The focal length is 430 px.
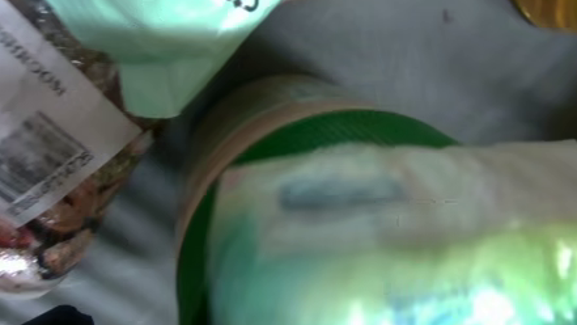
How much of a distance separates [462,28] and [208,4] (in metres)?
0.10

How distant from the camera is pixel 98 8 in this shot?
7.3 cm

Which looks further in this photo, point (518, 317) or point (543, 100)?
point (543, 100)

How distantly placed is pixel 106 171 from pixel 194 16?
4.2cm

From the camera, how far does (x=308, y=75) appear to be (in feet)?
0.45

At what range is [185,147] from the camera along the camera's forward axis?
0.13 meters

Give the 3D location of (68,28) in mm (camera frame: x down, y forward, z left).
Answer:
(-24, 77, 39)

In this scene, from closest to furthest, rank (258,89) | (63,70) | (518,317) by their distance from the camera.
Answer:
(518,317)
(63,70)
(258,89)

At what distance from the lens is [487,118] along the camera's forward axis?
15.8 centimetres

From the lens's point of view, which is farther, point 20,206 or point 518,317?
point 20,206

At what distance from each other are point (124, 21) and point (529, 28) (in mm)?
137

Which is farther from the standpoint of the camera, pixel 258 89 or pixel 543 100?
pixel 543 100

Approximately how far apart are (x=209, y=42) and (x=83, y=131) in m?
0.03

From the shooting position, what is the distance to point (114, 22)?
7.4 centimetres

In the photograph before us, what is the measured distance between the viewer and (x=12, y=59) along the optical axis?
0.255 feet

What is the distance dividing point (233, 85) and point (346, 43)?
38mm

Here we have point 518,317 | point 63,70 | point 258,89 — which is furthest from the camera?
point 258,89

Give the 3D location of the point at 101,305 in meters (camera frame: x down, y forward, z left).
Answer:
(0.049, 0.143, 0.064)

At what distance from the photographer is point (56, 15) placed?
2.99 inches

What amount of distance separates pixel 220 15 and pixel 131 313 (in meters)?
0.12

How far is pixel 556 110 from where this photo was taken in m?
0.16

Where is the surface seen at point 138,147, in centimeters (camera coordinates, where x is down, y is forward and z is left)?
(-0.3, 9.4, 3.3)

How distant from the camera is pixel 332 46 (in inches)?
5.38
